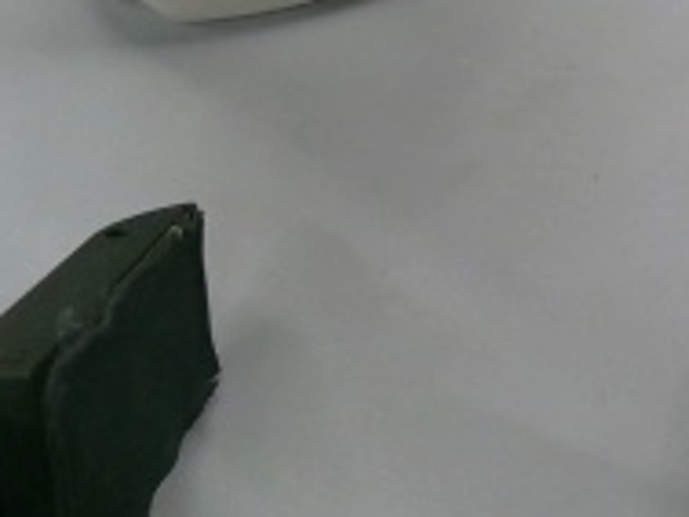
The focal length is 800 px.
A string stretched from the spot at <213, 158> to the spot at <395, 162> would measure 27mm.
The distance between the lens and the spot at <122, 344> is 73mm.
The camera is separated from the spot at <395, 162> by 116mm.
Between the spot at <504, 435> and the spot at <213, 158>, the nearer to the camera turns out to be the spot at <504, 435>.
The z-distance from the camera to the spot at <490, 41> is 122mm.
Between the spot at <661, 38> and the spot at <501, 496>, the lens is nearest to the spot at <501, 496>.
